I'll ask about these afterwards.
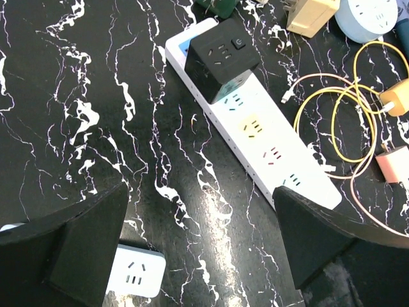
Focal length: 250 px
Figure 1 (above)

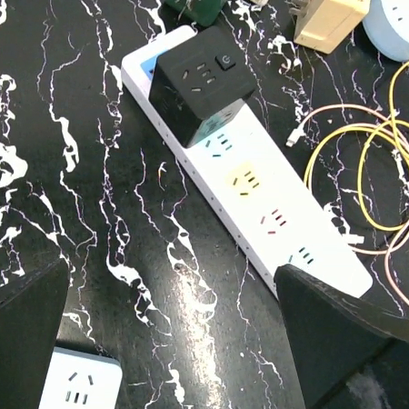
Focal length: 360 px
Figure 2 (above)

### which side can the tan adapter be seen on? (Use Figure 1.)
Right

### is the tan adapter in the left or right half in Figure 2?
Right

